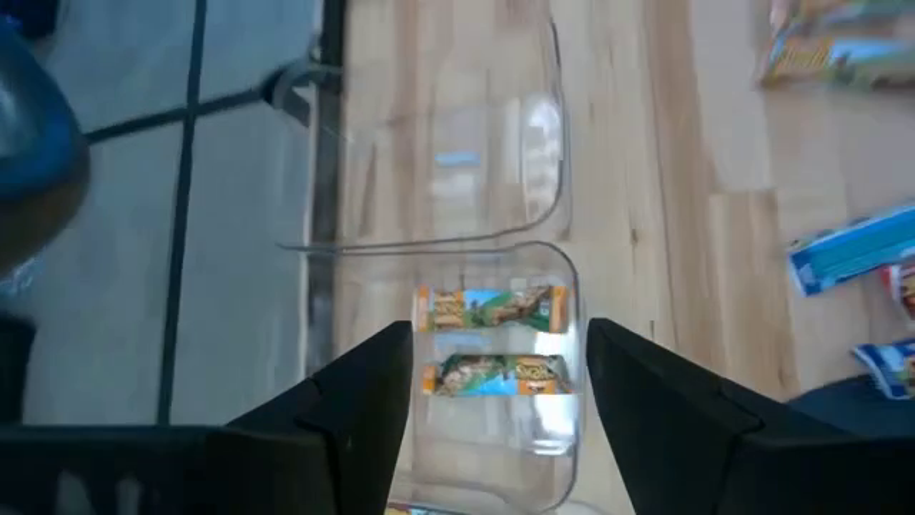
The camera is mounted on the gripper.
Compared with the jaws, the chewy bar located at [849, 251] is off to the right.
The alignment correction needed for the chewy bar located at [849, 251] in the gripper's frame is 10.2 in right and 1.8 in down.
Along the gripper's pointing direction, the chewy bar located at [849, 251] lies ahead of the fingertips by 8.1 in.
